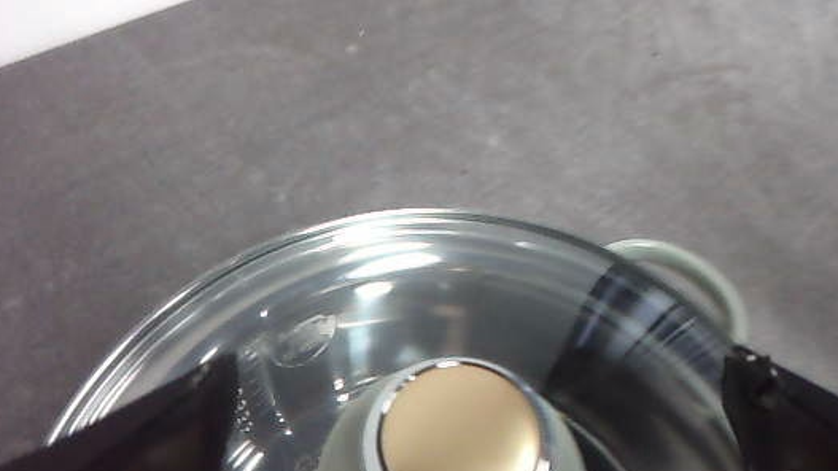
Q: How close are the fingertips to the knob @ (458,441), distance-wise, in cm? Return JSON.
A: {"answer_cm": 5.0}
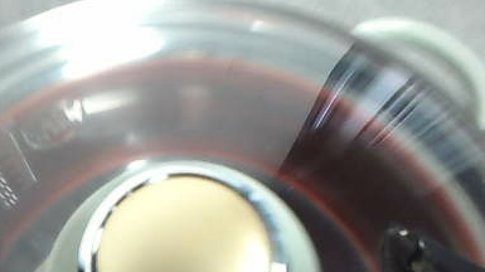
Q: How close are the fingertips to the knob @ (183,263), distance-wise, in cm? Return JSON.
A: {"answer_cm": 0.6}
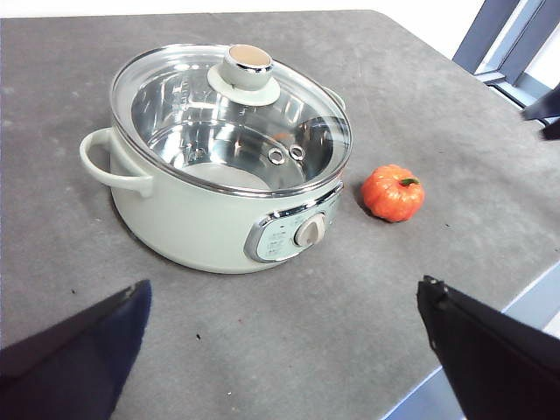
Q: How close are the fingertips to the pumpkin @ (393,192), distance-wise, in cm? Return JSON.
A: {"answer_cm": 41.5}
